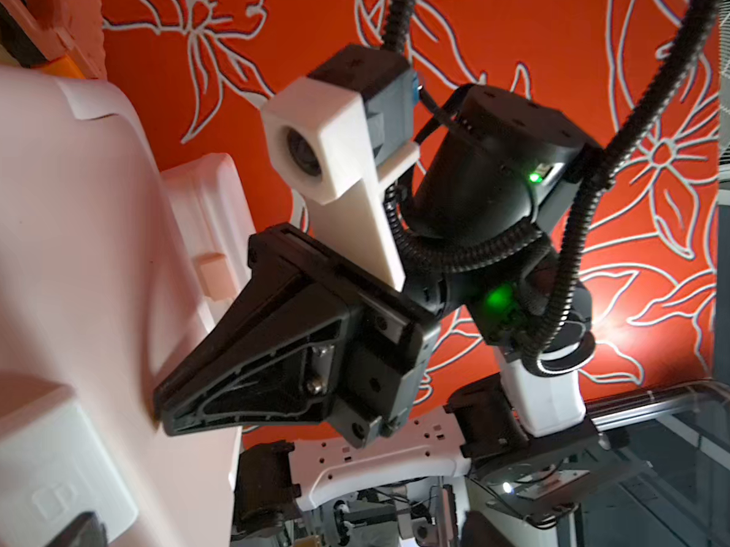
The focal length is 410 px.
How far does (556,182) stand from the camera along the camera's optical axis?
0.722ft

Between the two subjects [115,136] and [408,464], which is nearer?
[115,136]

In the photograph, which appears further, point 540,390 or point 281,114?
point 540,390

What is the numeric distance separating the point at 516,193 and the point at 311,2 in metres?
0.57

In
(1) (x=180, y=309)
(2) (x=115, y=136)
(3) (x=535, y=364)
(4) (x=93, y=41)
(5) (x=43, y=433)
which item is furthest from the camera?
(4) (x=93, y=41)

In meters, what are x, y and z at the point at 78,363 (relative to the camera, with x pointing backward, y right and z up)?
(-0.108, -0.085, -0.025)

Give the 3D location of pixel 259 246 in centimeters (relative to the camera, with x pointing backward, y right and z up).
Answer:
(-19.5, -5.2, 1.2)

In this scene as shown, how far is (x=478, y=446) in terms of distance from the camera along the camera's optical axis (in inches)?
18.44

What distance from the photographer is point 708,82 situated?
75.3 centimetres

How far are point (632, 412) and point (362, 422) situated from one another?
0.84m

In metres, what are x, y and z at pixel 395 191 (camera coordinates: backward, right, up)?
(-0.170, 0.010, 0.030)

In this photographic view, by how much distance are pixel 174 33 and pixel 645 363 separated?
986mm

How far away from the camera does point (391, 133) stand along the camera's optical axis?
0.16m

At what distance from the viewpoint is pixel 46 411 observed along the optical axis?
95 mm

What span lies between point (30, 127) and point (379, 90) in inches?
4.39

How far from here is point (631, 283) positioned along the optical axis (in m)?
0.83

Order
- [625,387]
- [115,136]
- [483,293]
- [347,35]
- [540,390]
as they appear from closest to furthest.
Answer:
[115,136] < [483,293] < [540,390] < [347,35] < [625,387]

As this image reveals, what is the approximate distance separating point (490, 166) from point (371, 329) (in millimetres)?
95

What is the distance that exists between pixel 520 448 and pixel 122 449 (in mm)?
414

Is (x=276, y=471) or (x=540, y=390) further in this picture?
(x=276, y=471)

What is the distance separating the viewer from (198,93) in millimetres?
642

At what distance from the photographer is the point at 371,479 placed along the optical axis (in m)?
0.47

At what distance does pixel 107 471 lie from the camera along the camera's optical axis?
0.359ft
